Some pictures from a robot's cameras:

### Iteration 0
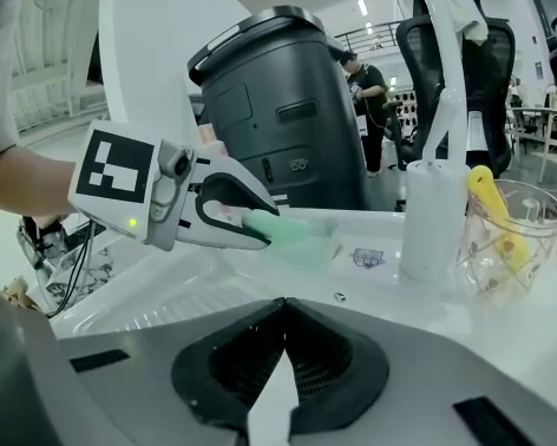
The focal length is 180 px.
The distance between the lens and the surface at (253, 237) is 7.6 inches.
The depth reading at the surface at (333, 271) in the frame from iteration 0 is 8.2 inches.
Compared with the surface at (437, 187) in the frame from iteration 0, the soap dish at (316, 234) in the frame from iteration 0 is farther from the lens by 6.1 inches.

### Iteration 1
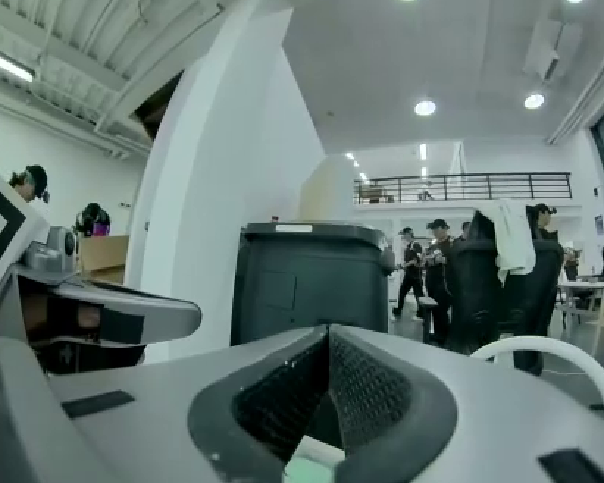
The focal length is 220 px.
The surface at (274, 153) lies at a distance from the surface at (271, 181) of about 13.3 inches.
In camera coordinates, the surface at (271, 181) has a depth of 95.5 inches.
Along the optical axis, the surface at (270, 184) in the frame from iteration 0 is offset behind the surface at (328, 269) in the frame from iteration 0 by 16.3 inches.
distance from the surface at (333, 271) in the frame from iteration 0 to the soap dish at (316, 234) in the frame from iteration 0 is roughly 2.7 inches
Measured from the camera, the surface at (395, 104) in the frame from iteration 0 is 27.1 inches away.
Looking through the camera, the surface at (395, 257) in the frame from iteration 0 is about 7.3 inches away.
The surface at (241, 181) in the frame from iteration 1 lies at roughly 31.6 inches from the camera.
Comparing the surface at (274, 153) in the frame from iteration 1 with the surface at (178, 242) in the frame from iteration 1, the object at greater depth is the surface at (274, 153) in the frame from iteration 1.
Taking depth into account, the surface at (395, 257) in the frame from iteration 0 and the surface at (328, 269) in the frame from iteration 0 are 3.3 inches apart.
